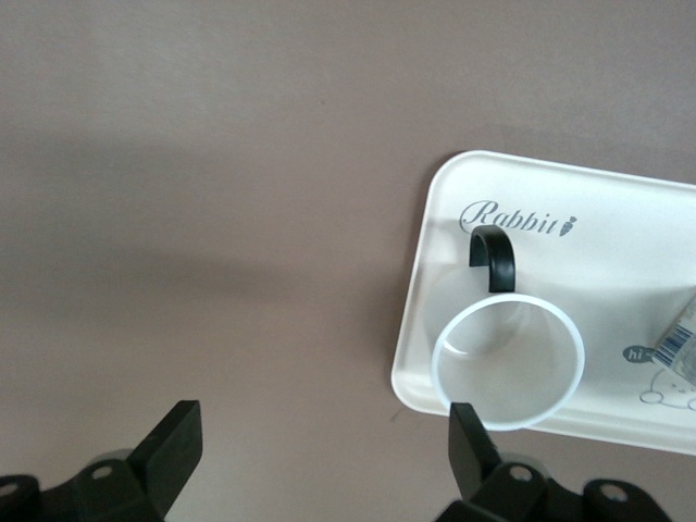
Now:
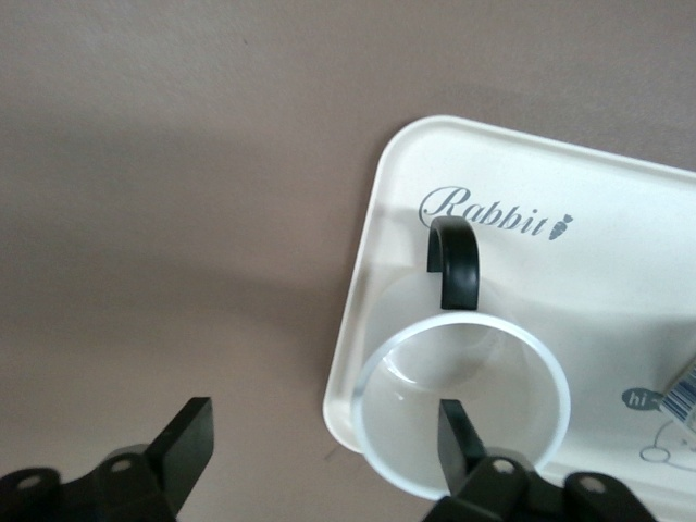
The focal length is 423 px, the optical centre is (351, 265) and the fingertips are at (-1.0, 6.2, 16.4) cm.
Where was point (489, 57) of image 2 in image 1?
[509, 103]
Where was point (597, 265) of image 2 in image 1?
[597, 253]
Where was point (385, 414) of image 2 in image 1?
[447, 375]
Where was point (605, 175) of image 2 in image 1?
[599, 186]
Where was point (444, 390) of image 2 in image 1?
[484, 357]
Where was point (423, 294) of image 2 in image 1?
[469, 283]
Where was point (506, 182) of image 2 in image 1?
[525, 195]
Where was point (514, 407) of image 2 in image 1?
[542, 362]
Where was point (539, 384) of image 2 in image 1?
[560, 345]
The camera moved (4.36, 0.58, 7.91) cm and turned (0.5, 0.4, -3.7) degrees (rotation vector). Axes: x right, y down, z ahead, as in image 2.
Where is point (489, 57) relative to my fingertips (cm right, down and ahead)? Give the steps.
In image 1: (509, 103)
Lens distortion: small
Corrected for the turn = (509, 103) rotated by (-0.5, -0.4, 3.7) degrees = (515, 118)
Shift in y = 118 - 57 = 61 px
Pixels from centre = 118 - 265 = -147 px
Depth = (focal length · move down - pixels from centre · move ahead) / shift = (423 · 0.58 - (-147) · 7.91) / 61 = (245.34 - (-1162.77)) / 61 = 1408.11 / 61 = 23.1 cm
Right of the camera ≈ 7.6 cm
Down from the camera ≈ -11.6 cm
From the fingertips = (right, down, depth) - fingertips = (7.6, -11.6, 23.1) - (-1.0, 6.2, 16.4) = (8.6, -17.8, 6.7) cm
Between the fingers? no
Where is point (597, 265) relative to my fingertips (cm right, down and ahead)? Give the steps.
In image 1: (597, 253)
Lens distortion: small
Corrected for the turn = (597, 253) rotated by (-0.5, -0.4, 3.7) degrees = (593, 272)
Shift in y = 272 - 265 = 7 px, too small to triangulate
Depth by eye ≈ 24.8 cm
Right of the camera ≈ 14.6 cm
Down from the camera ≈ 0.0 cm
From the fingertips = (right, down, depth) - fingertips = (14.6, 0.0, 24.8) - (-1.0, 6.2, 16.4) = (15.6, -6.2, 8.4) cm
Between the fingers? no
